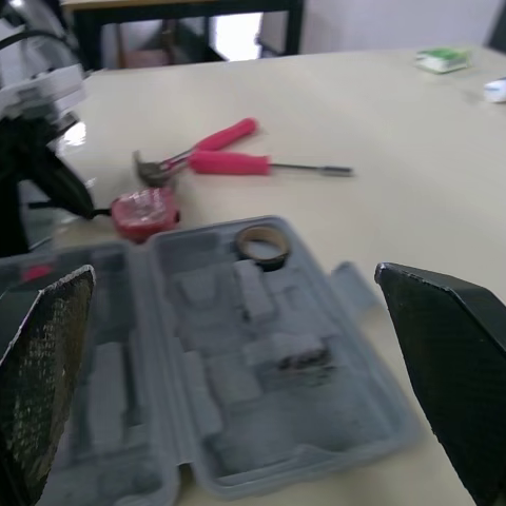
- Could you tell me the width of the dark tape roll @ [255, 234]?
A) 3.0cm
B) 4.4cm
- B
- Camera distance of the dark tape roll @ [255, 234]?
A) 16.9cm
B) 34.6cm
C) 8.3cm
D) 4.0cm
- B
